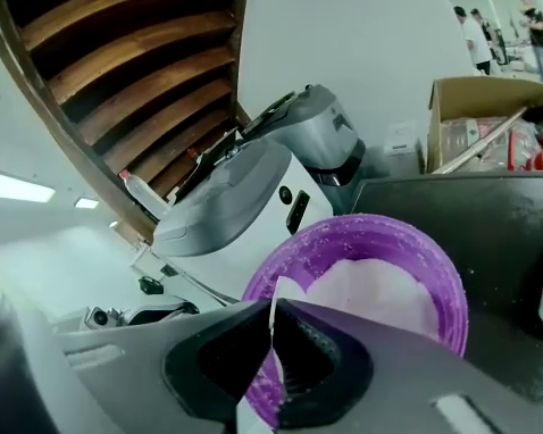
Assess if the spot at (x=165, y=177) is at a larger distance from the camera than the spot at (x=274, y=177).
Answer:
yep
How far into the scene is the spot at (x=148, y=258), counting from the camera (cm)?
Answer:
Maybe 349.8 cm.
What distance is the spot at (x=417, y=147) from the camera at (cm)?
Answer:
That's 61.1 cm.
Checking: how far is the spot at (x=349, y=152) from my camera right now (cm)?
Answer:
About 86.9 cm from the camera.
